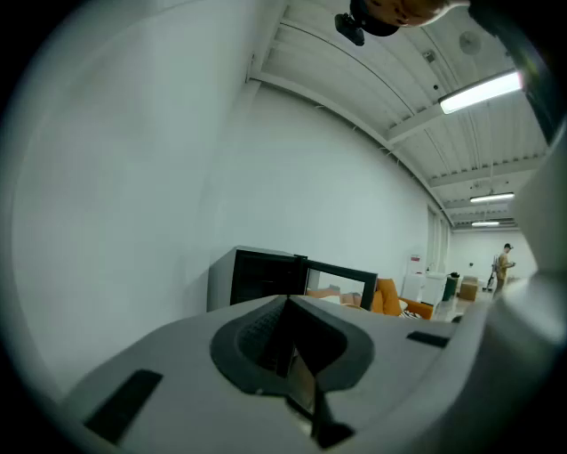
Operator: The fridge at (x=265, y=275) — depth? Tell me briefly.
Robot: Relative to the camera, the fridge at (x=265, y=275) sits at a depth of 94.5 cm.
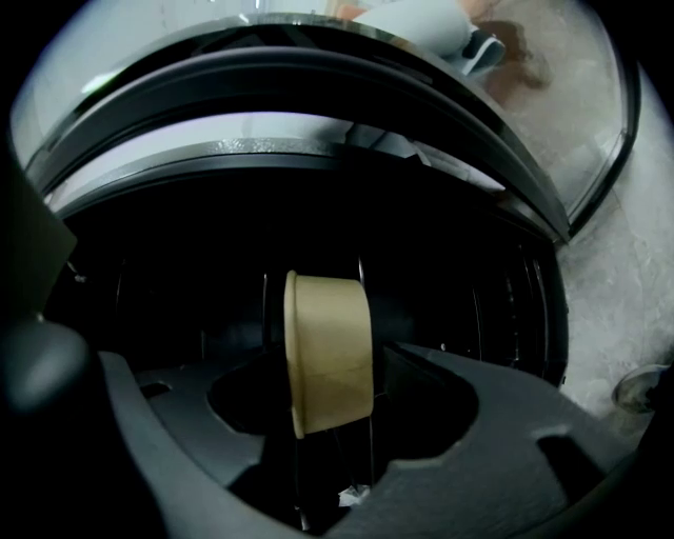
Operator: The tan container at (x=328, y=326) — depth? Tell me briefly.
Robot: Relative to the camera, the tan container at (x=328, y=326) sits at a depth of 8.2 cm.
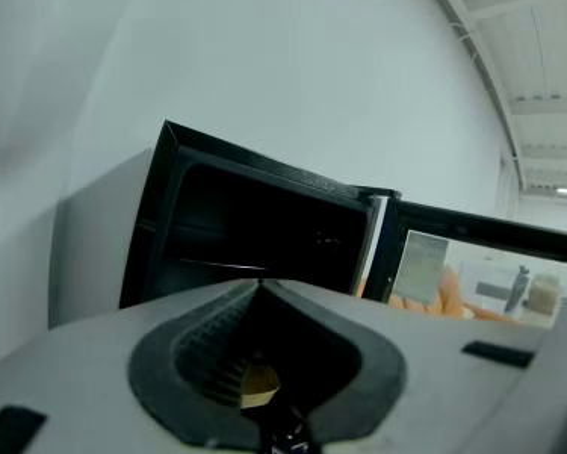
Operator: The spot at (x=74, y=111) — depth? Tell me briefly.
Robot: Relative to the camera, the spot at (x=74, y=111) sits at a depth of 30.9 cm.
